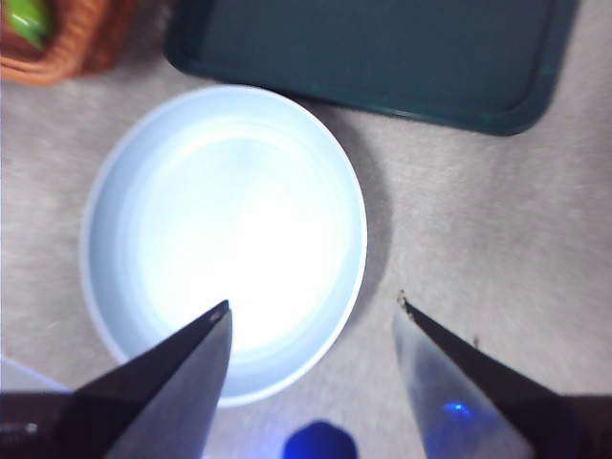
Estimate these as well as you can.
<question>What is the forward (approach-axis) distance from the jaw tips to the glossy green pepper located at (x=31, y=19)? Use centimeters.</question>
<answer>approximately 24.4 cm</answer>
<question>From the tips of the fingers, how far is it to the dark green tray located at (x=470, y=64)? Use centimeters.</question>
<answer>approximately 19.7 cm</answer>
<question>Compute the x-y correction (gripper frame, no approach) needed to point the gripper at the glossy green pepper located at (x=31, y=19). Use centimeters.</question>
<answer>left 21.2 cm / up 10.2 cm</answer>
